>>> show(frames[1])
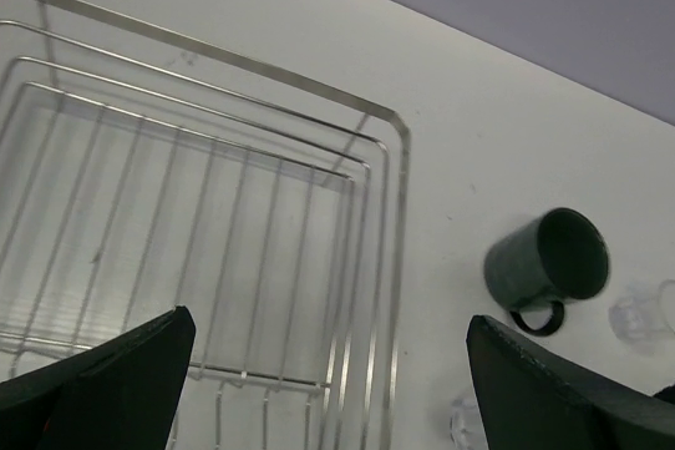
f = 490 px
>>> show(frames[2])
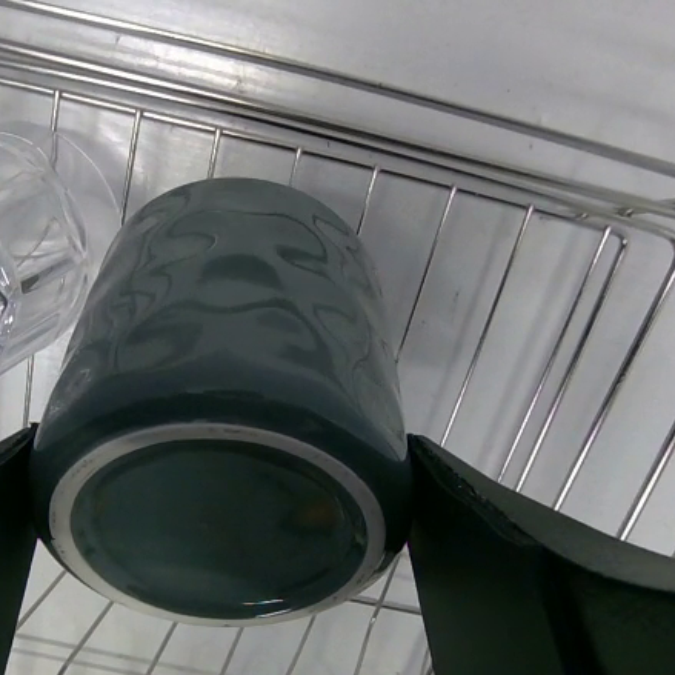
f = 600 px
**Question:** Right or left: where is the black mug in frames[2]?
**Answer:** Left

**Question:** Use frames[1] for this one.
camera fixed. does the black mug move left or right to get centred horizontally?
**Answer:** Left

